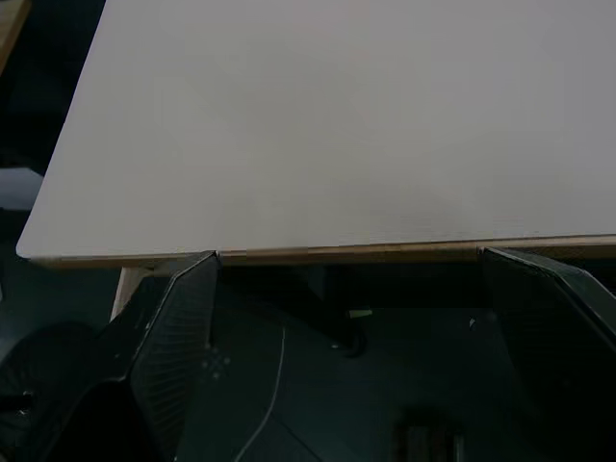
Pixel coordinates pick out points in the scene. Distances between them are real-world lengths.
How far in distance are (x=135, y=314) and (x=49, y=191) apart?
0.210 m

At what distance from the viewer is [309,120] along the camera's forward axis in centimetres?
17.4

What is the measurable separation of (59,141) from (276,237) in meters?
0.184

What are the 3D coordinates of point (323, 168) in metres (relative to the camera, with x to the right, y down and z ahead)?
(0.007, -0.026, 0.162)

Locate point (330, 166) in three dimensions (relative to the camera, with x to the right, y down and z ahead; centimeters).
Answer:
(1.0, -2.7, 16.1)

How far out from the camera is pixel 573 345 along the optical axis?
6.5 cm

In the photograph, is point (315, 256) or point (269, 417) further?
point (269, 417)

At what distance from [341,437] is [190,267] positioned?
2.781ft

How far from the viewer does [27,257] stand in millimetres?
212

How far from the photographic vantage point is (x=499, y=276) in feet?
0.302

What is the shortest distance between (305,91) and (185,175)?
0.072 metres

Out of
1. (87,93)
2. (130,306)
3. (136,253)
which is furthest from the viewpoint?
(87,93)

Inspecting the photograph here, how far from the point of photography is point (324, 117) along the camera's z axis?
0.566 ft

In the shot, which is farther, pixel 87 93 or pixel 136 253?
pixel 87 93

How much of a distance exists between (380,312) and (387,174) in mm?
717

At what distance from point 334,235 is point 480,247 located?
53 mm

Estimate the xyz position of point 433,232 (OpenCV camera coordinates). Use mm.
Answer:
(45, 1, 135)

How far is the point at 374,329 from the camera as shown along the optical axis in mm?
830

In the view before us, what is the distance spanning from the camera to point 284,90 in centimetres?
18.7

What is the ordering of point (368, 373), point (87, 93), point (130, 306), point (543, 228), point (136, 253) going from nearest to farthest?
point (130, 306) → point (543, 228) → point (136, 253) → point (87, 93) → point (368, 373)

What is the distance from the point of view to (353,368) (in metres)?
0.828

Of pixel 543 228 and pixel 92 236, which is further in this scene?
pixel 92 236

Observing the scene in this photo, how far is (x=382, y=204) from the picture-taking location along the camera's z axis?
147 mm
